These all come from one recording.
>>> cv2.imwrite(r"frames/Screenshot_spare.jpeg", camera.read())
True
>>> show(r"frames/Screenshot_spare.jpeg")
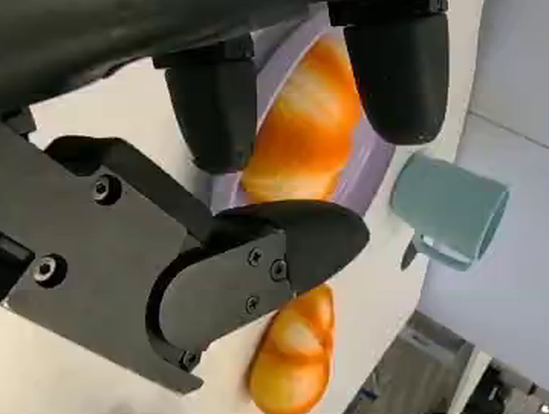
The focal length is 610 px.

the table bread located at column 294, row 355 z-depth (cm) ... 46.3
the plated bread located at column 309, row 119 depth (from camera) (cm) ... 28.8
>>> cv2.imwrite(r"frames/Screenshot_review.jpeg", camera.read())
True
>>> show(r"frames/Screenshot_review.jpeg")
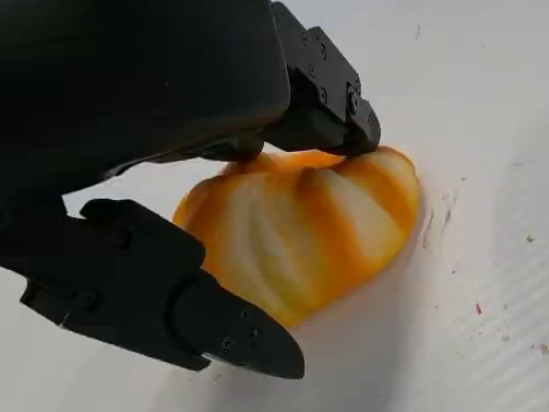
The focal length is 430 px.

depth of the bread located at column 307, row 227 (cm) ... 15.1
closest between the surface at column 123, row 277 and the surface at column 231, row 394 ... surface at column 123, row 277
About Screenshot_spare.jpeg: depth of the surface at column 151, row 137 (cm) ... 27.2
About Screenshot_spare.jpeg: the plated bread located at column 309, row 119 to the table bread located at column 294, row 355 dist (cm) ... 23.2
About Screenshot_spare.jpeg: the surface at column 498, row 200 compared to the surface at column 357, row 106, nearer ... surface at column 357, row 106
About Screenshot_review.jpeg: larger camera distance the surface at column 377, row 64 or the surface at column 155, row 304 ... surface at column 377, row 64
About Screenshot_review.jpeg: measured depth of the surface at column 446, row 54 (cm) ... 24.8
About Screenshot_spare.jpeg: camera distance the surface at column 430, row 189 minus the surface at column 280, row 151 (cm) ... 27.1
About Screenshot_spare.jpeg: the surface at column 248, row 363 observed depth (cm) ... 47.8
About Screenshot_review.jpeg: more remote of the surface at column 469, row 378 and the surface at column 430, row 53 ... surface at column 430, row 53
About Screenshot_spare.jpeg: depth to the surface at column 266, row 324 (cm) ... 47.2
